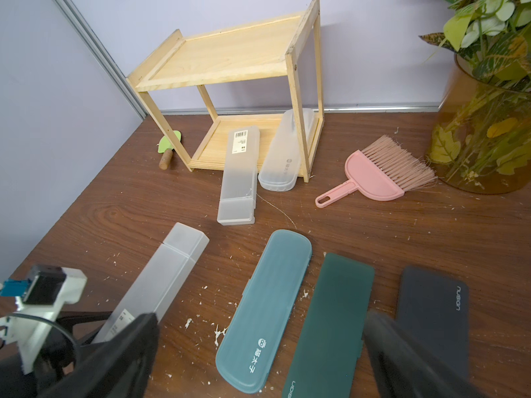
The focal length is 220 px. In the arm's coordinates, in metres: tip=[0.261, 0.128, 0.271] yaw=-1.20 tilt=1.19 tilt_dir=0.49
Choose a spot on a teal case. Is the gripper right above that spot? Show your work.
Teal case: pixel (245, 355)
Going straight down, the gripper lands at: (310, 377)
Offset right in the picture: about -0.083 m
Offset up in the picture: about 0.024 m
Picture right, in the arm's axes = (cos(yaw), sin(yaw)) = (cos(-1.20), sin(-1.20)) = (0.362, -0.932)
Picture up, in the arm's axes = (-sin(yaw), cos(yaw)) = (0.932, 0.362)
Move = offset right * picture right + offset up * picture up = -0.083 * (0.362, -0.932) + 0.024 * (0.932, 0.362) = (-0.008, 0.086) m
Goal = tip + move = (0.261, 0.128) + (-0.008, 0.086) = (0.253, 0.214) m
Distance to move = sqrt((-0.008)^2 + 0.086^2) = 0.086 m
Lined up (within 0.02 m)? 0.086 >= 0.02, so no
